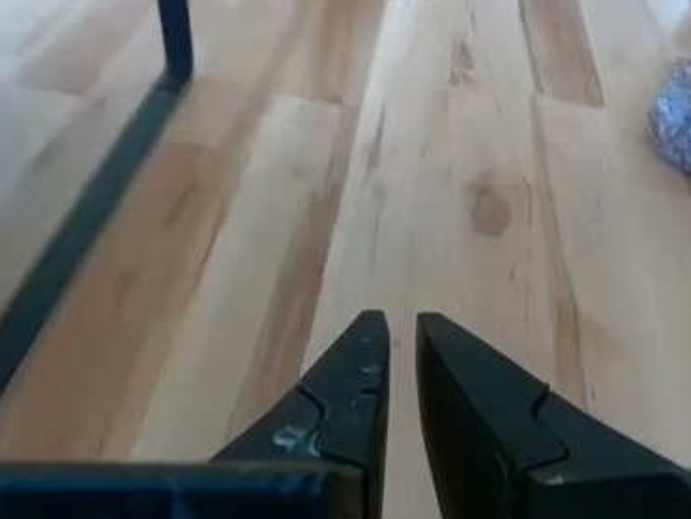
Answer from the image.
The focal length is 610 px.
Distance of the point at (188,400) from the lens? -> 0.189 metres
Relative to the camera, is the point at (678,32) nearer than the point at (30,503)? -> No
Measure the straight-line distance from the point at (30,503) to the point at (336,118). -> 0.272 metres
